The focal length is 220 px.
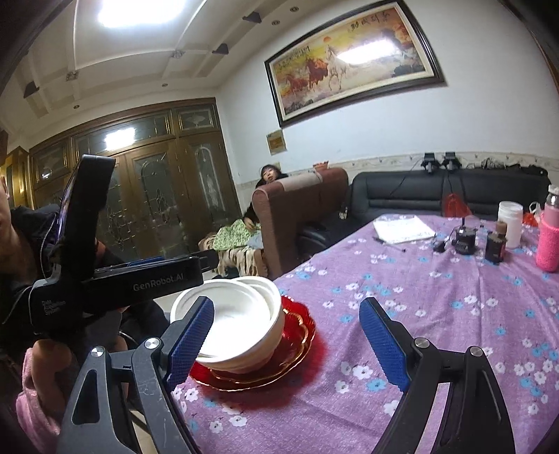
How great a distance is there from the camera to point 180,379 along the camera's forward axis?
69mm

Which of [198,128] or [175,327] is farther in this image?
[198,128]

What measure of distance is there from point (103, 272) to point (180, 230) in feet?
10.456

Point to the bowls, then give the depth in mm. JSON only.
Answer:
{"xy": [241, 314], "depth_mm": 289}

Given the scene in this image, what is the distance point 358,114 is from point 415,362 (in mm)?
2078

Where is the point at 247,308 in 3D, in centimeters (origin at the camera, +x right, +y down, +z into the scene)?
(-5.3, 9.6, 29.2)

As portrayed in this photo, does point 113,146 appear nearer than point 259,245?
No

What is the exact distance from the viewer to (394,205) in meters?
1.461

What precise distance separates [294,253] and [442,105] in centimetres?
170.5

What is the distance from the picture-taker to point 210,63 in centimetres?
212.9

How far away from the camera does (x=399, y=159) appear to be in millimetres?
1554

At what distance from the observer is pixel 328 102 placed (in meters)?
1.794

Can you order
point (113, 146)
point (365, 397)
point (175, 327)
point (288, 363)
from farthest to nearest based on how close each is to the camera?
point (113, 146) > point (288, 363) > point (365, 397) > point (175, 327)

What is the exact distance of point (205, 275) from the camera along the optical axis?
101.18 inches

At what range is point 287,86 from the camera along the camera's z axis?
2.025m

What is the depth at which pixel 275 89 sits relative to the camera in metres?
2.159

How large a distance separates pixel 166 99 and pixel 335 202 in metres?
2.990

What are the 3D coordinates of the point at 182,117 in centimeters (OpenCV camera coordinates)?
(-158.9, -190.5, 266.5)

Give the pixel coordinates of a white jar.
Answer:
(510,218)
